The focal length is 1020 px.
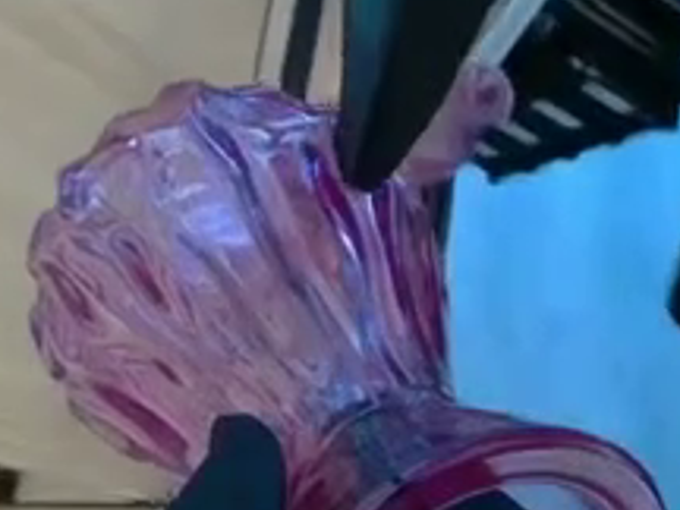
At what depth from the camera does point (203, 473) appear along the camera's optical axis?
3.42 inches

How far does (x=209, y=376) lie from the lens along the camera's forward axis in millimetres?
127

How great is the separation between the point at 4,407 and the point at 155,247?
0.600 feet

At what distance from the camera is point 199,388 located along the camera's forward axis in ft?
0.419

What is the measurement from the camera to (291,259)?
0.420 feet

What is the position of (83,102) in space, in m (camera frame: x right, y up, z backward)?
(-0.085, 0.050, -0.330)

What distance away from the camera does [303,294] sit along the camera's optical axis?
126mm

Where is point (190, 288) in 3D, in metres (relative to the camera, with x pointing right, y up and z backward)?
(-0.019, -0.004, -0.129)

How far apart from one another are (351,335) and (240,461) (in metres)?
0.036

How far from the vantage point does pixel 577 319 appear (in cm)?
177.5

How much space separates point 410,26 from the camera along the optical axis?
4.72 inches

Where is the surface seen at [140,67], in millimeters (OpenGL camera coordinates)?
(-69, 64, -346)

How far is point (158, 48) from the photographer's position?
0.352 m

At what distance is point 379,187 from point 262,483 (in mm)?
55

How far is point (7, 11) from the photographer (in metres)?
0.320
